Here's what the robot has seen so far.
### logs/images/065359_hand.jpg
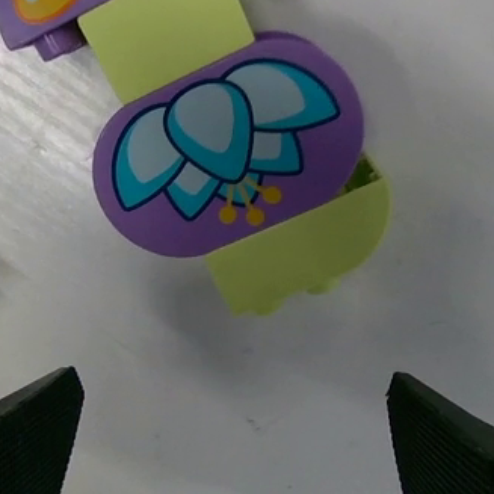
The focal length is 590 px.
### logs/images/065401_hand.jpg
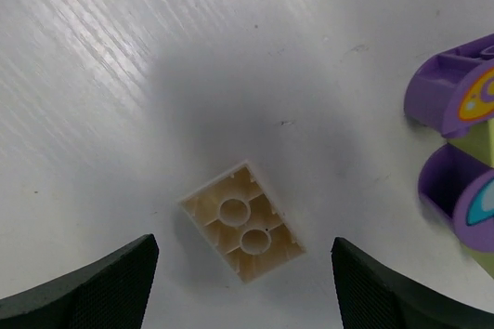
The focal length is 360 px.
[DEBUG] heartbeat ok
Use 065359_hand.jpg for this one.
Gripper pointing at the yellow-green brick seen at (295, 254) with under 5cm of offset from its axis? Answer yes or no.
Yes
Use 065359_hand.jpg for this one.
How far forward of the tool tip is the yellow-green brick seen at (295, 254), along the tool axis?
1.9cm
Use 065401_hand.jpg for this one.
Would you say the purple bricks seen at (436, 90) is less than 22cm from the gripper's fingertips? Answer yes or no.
Yes
